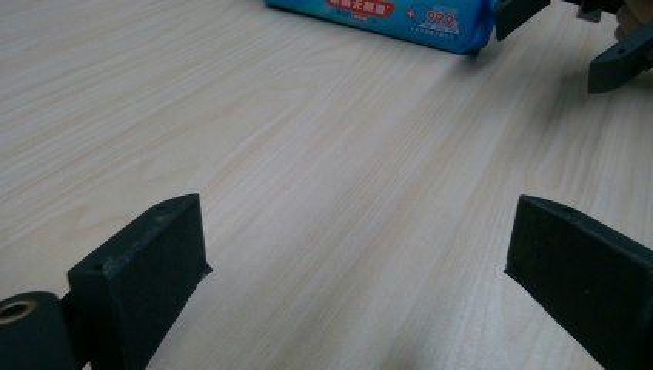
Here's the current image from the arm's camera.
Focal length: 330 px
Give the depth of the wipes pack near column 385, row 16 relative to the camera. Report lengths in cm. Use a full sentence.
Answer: The camera is separated from the wipes pack near column 385, row 16 by 26.6 centimetres.
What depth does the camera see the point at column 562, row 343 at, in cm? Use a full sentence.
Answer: The camera sees the point at column 562, row 343 at a depth of 13.1 centimetres.
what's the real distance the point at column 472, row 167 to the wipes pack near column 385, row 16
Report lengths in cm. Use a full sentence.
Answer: The straight-line distance between the point at column 472, row 167 and the wipes pack near column 385, row 16 is 15.0 centimetres.
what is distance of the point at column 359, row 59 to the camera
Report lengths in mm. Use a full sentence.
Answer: The camera is separated from the point at column 359, row 59 by 259 millimetres.
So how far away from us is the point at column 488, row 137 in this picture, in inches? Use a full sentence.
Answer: The distance from the camera to the point at column 488, row 137 is 8.2 inches.
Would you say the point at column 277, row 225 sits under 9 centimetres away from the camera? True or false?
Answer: false
